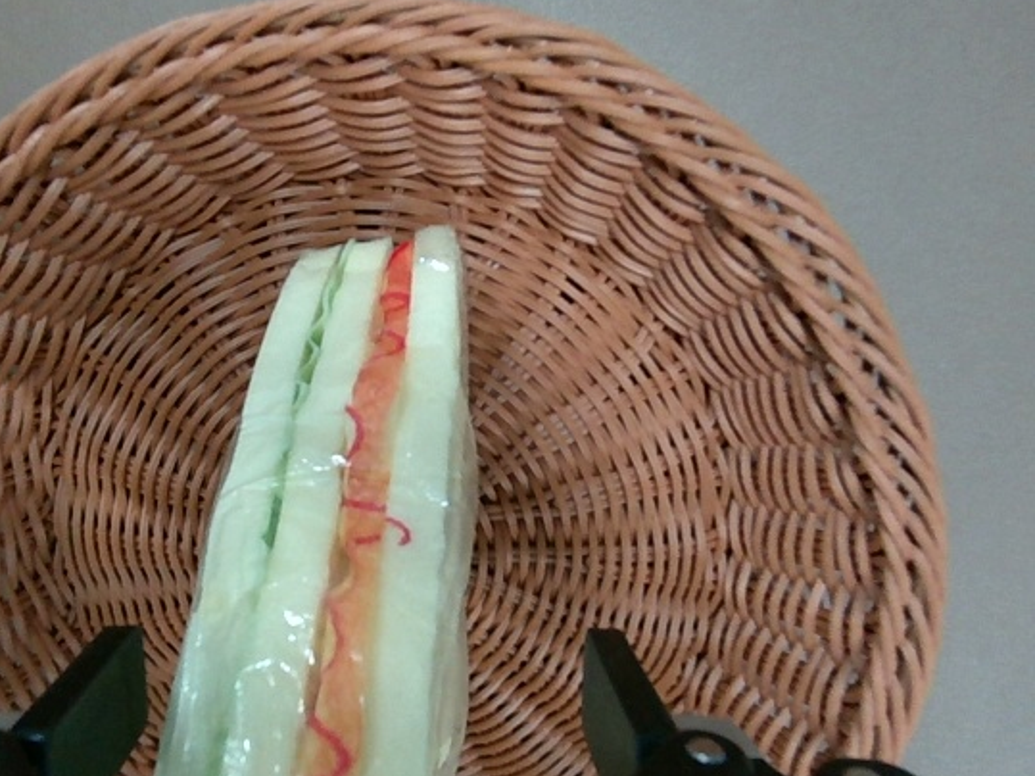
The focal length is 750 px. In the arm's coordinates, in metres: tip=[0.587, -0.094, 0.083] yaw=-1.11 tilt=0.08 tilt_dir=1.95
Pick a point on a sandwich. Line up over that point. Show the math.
Sandwich: at (342, 563)
Where the gripper would land: (370, 638)
Gap right in the image ≈ -0.003 m
Gap up in the image ≈ 0.023 m
Image right, in the arm's axes = (cos(yaw), sin(yaw)) = (cos(-1.11), sin(-1.11)) = (0.445, -0.896)
Image up, in the arm's axes = (-sin(yaw), cos(yaw)) = (0.896, 0.445)
Move = gap right × image right + gap up × image up = -0.003 × (0.445, -0.896) + 0.023 × (0.896, 0.445) = (0.019, 0.013) m
Target = tip + move = (0.587, -0.094) + (0.019, 0.013) = (0.606, -0.081) m
Distance to move = √(0.019² + 0.013²) = 0.023 m
Lined up to begin with (within 0.02 m)? 0.023 ≥ 0.02, so no
